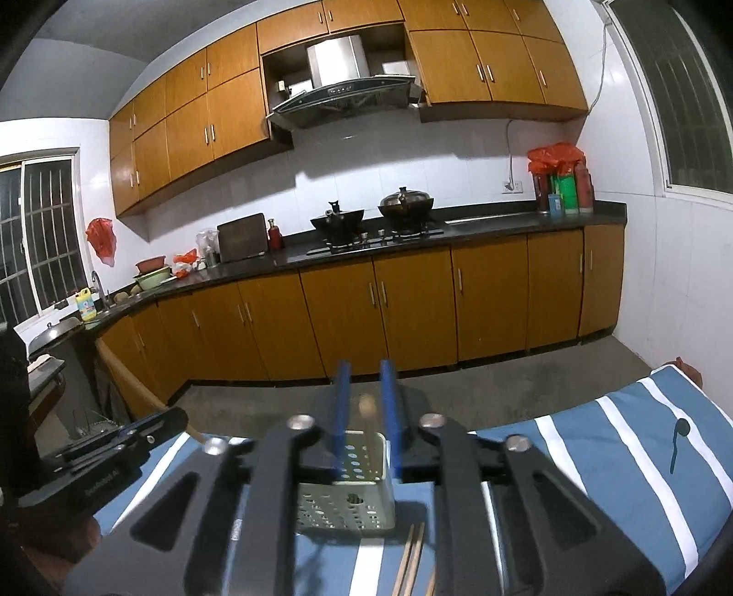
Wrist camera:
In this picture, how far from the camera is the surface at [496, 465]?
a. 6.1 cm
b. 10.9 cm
a
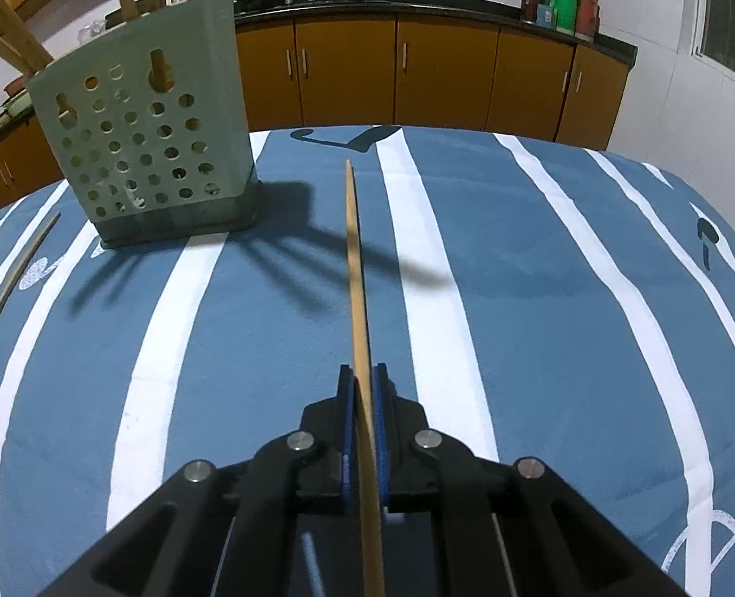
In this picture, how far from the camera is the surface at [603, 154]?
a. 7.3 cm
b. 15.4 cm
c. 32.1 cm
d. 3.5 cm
c
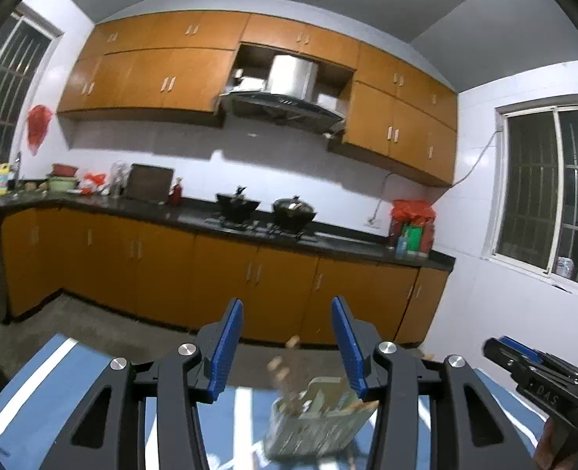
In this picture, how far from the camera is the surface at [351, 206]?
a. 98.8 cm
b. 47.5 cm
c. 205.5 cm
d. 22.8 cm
c
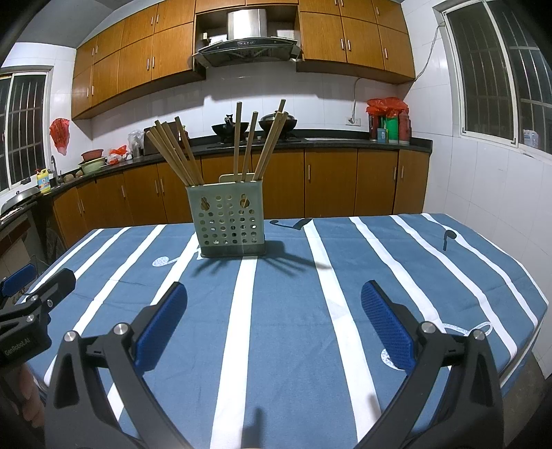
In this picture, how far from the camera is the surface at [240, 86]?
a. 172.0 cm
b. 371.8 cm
a
